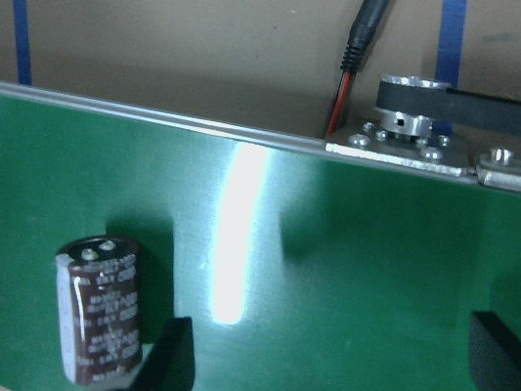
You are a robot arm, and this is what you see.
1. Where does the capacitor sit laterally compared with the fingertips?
Estimate: 3.3 inches to the left.
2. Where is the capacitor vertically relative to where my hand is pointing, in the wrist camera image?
About 0.5 inches up.
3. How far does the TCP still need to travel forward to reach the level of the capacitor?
0.3 inches forward.
